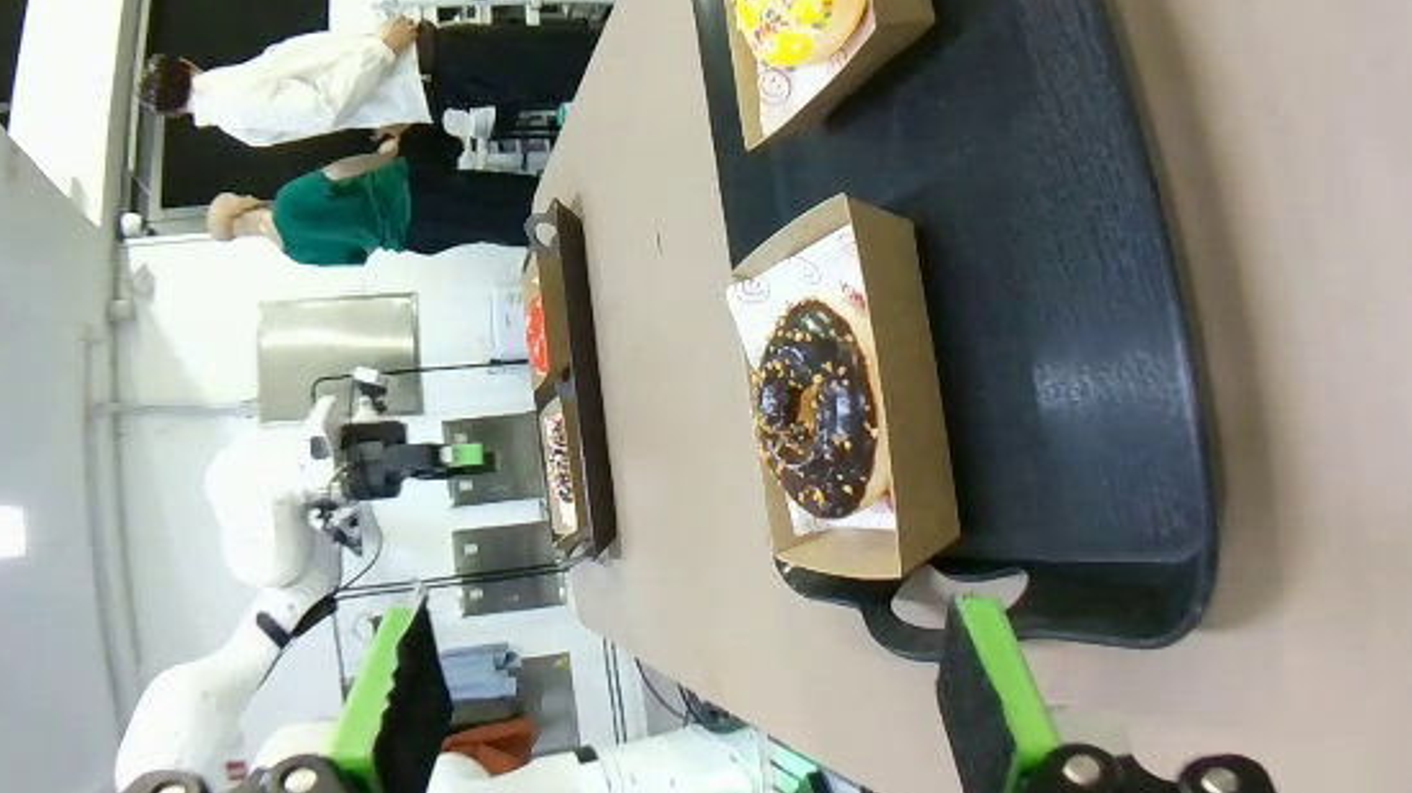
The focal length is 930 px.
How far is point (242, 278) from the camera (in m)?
4.055
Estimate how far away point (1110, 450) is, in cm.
26.0
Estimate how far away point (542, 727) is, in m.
4.131
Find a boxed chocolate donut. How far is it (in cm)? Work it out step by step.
Pixel: (830, 316)
Edge pixels: (811, 211), (875, 578)
Size in the image = √((875 − 811)² + (578 − 211)²) = 373 px
Physical size ≈ 14.6 cm
Distance = focal length × physical size / size in the image = 930 × 14.6 / 373 = 36.4 cm
